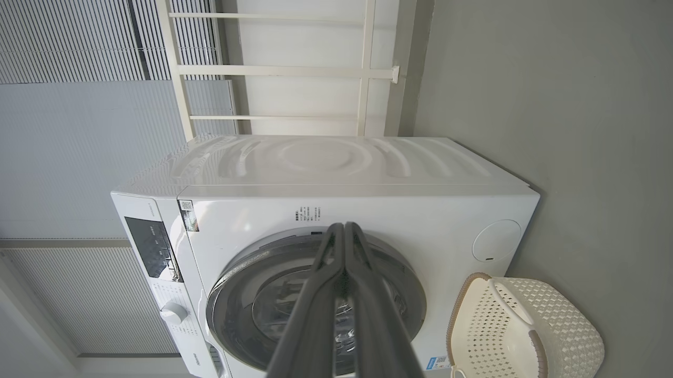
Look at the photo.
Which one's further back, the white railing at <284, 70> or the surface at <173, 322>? The white railing at <284, 70>.
